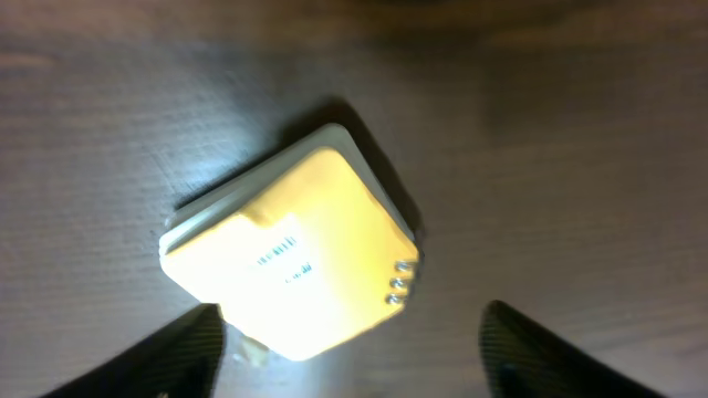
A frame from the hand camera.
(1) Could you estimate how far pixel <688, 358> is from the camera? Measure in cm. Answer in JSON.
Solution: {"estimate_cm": 21.7}
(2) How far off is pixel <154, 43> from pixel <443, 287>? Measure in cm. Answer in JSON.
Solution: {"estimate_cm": 15.2}
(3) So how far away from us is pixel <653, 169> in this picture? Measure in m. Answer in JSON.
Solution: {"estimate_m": 0.153}
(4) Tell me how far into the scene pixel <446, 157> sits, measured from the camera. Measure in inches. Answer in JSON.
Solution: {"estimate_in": 5.5}
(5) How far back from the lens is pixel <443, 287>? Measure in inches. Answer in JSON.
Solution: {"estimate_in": 6.7}
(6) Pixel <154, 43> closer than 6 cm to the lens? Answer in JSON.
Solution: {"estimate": false}
